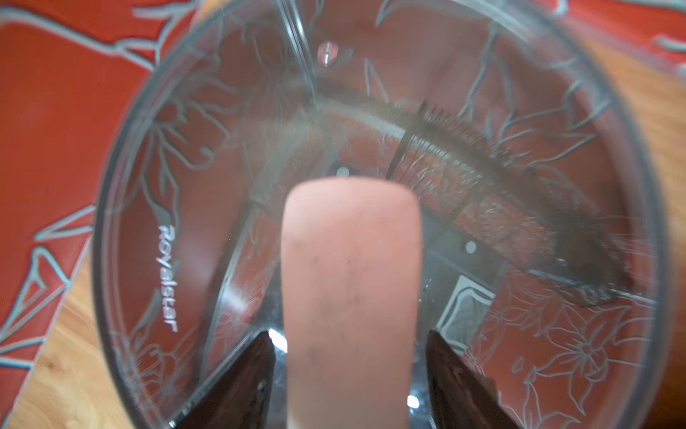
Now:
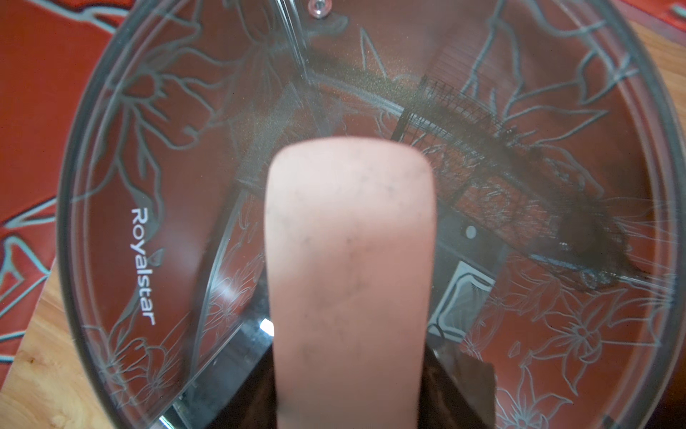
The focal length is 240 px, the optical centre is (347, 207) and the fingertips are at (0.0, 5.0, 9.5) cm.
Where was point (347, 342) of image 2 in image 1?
[347, 345]
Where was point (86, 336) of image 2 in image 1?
[111, 342]
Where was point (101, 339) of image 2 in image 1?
[123, 345]
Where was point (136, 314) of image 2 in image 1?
[154, 322]
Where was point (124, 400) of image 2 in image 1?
[141, 403]
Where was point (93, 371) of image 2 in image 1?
[116, 375]
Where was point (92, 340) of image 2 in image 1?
[116, 345]
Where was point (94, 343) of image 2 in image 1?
[117, 349]
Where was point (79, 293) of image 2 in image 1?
[108, 302]
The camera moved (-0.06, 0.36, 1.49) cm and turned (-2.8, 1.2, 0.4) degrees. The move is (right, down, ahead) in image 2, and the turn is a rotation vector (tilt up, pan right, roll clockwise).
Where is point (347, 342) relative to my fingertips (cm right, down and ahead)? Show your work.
In image 1: (347, 345)
Lens distortion: small, but non-square pixels can throw off triangulation
Depth by eye: about 7.2 cm
Right of the camera: about 0.0 cm
Down from the camera: about 3.8 cm
Offset = (right, down, depth) - fingertips = (0.0, 3.8, 7.2) - (0.0, 5.0, 9.5) = (0.0, -1.2, -2.3) cm
Between the fingers? no
